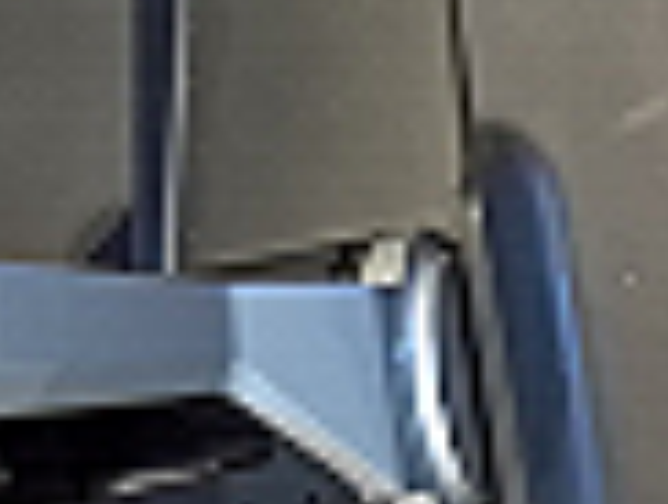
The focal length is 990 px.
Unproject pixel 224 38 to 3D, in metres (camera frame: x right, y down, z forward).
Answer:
(-0.063, -0.126, 0.583)

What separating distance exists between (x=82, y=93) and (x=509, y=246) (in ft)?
0.936

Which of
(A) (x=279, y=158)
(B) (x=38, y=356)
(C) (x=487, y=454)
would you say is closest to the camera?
(B) (x=38, y=356)

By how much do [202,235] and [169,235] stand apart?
1.9 centimetres

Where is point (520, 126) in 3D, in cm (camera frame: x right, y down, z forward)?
(8.4, -5.7, 43.8)

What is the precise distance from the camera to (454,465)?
14.04 inches

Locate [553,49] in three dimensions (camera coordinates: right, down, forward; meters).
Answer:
(0.100, -0.092, 0.439)

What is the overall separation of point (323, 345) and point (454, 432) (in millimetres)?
69

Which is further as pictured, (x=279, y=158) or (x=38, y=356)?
(x=279, y=158)

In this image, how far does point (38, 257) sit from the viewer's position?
0.555 meters

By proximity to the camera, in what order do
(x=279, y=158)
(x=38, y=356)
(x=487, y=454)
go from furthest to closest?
(x=279, y=158) > (x=487, y=454) > (x=38, y=356)

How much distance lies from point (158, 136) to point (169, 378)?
1.057ft

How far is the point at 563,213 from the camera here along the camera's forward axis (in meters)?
0.417

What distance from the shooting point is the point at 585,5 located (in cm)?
43.7

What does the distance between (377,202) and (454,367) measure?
0.144 m

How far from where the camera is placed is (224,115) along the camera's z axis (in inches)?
22.28

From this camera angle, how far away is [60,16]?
593 millimetres

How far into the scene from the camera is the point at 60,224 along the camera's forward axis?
1.824 feet

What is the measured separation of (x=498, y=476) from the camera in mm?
388

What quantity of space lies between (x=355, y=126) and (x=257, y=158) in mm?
62

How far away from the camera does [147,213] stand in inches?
21.54
